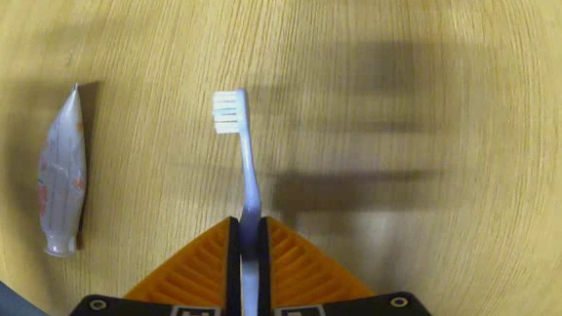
[request] what is distance of the surface at (x=196, y=79) to the camera
[reply] 214 mm
[request] Would the surface at (x=204, y=310) be more than 44 mm from the camera in this shot?
[reply] Yes
[request] Find the depth of the surface at (x=420, y=141).
[reply] 189 mm
[request] Quick one: depth of the surface at (x=58, y=200)?
[reply] 213 mm
[request] What is the distance between the camera and the surface at (x=65, y=88)?
[reply] 238 mm
[request] Is the camera more than 80 mm away from the surface at (x=339, y=134)?
[reply] Yes
[request] Can you tell how far the surface at (x=289, y=56) is from the camera?
[reply] 202 mm
